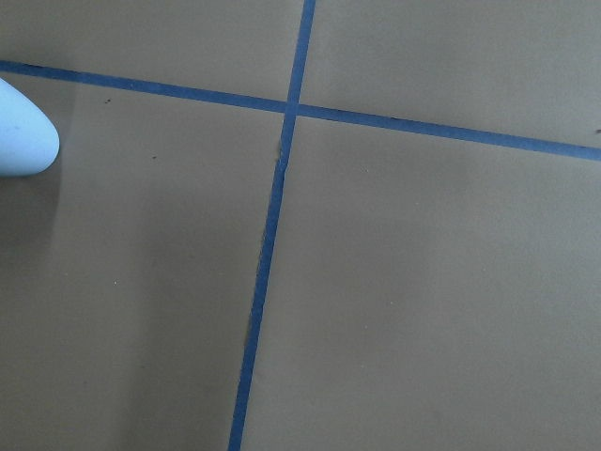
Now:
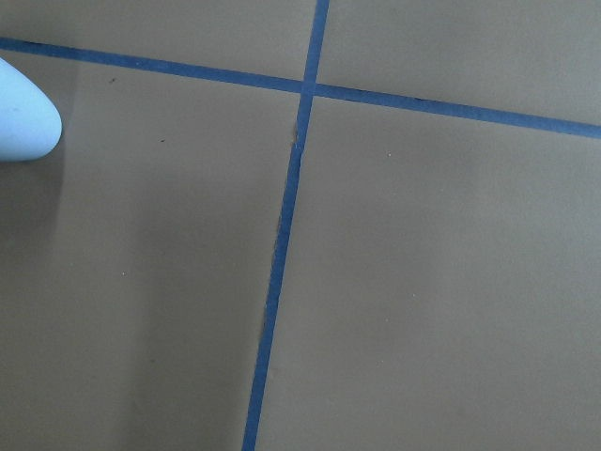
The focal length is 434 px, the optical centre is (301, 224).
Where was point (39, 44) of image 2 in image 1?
[39, 67]
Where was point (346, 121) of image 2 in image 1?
[326, 139]
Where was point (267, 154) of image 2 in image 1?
[252, 170]
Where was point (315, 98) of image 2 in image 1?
[298, 117]
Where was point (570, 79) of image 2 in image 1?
[535, 100]
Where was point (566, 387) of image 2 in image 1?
[537, 391]
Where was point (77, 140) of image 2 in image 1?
[73, 156]
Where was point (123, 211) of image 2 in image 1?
[116, 224]
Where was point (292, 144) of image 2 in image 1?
[276, 160]
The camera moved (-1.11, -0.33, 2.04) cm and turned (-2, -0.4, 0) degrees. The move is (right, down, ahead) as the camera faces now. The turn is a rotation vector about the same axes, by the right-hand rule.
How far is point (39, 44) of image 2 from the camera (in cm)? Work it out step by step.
Match in image 1: (39, 67)
Lens distortion: small
Corrected for the turn = (39, 67) rotated by (2, 0.4, 0) degrees = (40, 50)
Parallax in y = 50 - 44 = 6 px, too small to triangulate
Depth ~ 36.0 cm
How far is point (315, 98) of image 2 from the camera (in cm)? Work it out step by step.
Match in image 1: (298, 117)
Lens distortion: small
Corrected for the turn = (298, 117) rotated by (2, 0.4, 0) degrees = (301, 101)
Parallax in x = 301 - 315 = -14 px
Pixels from centre = 301 - 301 = 0 px
Depth = (focal length * move right - pixels from centre * move ahead) / parallax = (434 * (-1.11) - 0 * 2.04) / (-14) = (-481.74 - 0) / (-14) = -481.74 / (-14) = 34.4 cm
